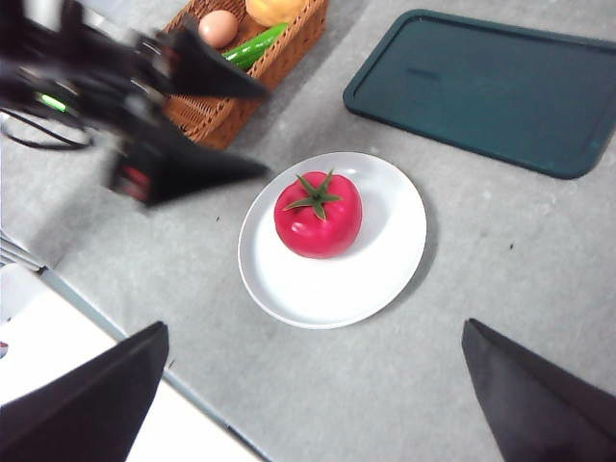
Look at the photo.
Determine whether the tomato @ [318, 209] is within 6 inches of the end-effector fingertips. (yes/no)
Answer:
no
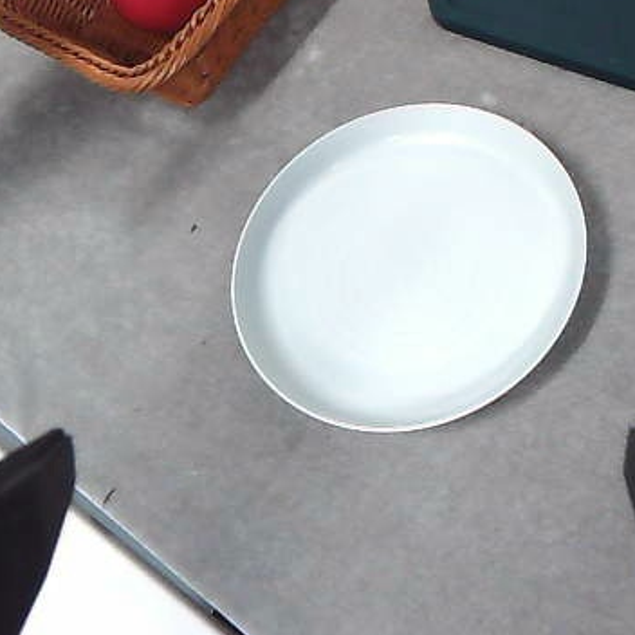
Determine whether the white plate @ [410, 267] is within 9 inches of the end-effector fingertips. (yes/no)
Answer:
no
